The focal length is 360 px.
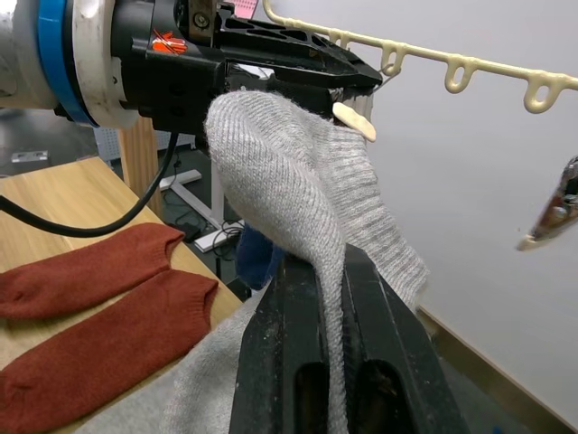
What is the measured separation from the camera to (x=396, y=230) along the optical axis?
0.414 ft

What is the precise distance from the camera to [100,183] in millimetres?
478

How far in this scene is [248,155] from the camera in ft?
0.26

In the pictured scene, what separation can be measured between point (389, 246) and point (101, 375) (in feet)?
0.91

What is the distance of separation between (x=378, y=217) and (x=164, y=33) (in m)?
0.10

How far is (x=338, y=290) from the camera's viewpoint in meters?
0.07

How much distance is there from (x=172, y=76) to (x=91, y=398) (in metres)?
0.27

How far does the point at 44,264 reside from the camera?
0.35 meters

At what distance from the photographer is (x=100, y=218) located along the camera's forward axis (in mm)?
422

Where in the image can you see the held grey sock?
(298, 193)

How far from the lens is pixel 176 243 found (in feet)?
1.37

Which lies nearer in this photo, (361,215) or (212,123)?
(212,123)

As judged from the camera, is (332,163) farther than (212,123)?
Yes

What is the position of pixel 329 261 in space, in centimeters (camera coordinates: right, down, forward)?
(0.9, 1.0, 7.4)

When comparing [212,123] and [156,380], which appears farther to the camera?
[156,380]

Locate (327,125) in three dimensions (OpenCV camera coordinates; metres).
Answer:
(0.014, -0.032, 0.127)

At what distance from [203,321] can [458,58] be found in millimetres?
298

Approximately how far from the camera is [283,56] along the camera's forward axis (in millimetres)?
151
